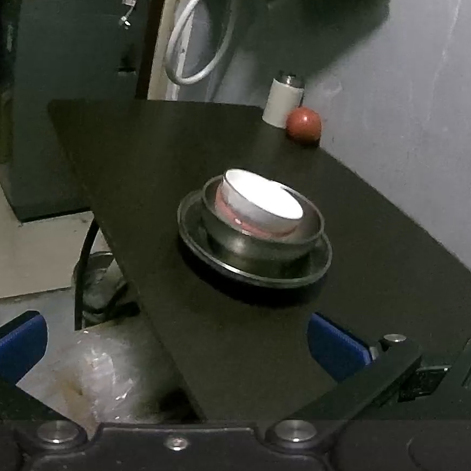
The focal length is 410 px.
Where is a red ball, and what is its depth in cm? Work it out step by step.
Position in the image: (303, 124)
Edge pixels: (286, 121), (322, 130)
Size in pixels = √((322 - 286)² + (130 - 121)²) = 37 px
Real size ≈ 7.1 cm
Distance = focal length · real size / size in pixels = 410 · 7.1 / 37 = 78.7 cm
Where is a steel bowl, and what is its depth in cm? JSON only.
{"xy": [312, 231], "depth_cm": 39.5}
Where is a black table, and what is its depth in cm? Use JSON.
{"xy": [361, 277], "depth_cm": 43.2}
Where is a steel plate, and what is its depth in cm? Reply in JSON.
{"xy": [200, 252], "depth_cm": 36.4}
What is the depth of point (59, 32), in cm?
115.4
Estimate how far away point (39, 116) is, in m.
1.316
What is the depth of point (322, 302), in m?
0.384
